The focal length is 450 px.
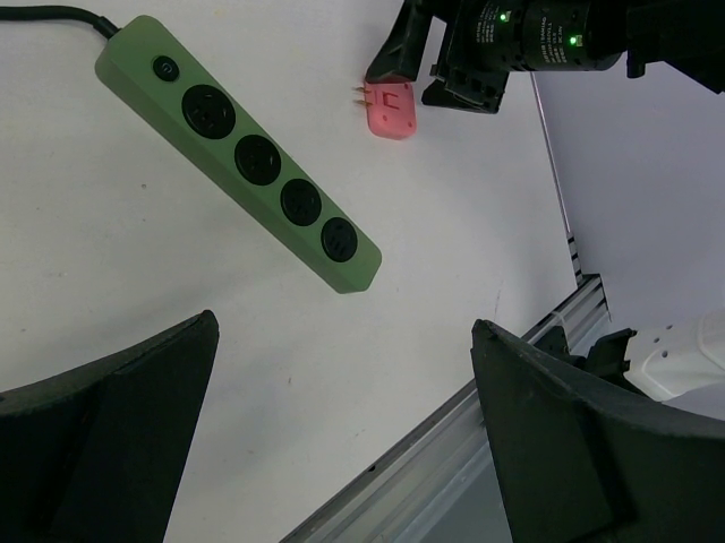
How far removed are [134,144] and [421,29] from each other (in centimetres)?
23.6

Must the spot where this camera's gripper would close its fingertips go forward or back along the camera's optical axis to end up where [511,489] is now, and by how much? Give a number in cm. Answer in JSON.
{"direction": "back", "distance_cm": 4.0}

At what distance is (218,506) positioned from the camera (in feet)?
1.015

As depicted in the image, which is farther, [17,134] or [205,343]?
[17,134]

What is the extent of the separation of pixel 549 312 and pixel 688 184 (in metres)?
0.273

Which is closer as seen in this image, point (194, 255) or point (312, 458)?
point (194, 255)

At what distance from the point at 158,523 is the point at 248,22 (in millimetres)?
364

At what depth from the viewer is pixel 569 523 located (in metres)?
0.080

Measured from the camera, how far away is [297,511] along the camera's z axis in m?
0.351

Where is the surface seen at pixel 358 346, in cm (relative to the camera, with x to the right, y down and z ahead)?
(-0.2, 6.6, 40.5)

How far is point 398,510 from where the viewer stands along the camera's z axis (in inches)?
16.51

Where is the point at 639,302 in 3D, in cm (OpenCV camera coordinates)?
(47.1, 4.8, 74.2)

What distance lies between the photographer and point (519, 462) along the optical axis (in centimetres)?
10.4

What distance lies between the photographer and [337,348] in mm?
388

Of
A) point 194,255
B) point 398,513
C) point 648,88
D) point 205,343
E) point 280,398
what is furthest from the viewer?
point 648,88

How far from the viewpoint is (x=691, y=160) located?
62.8 centimetres

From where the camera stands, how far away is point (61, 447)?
7.4 cm

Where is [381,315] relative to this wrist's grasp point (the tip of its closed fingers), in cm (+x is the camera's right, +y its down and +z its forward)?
(2.5, 2.1, 27.7)

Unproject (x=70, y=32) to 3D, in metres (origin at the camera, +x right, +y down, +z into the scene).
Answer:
(-0.179, -0.150, 0.271)

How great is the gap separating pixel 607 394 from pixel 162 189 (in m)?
0.294

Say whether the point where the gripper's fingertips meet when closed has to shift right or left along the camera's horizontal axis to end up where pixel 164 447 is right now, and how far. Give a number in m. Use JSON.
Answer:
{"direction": "left", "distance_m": 0.044}

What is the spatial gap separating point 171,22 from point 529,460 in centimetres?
35.4

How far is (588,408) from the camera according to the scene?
0.077 meters

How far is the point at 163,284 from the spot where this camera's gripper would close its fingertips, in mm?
195

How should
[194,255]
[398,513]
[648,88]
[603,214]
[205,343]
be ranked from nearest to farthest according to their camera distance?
1. [205,343]
2. [194,255]
3. [398,513]
4. [648,88]
5. [603,214]

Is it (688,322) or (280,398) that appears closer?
(280,398)

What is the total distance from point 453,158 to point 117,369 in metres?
0.482
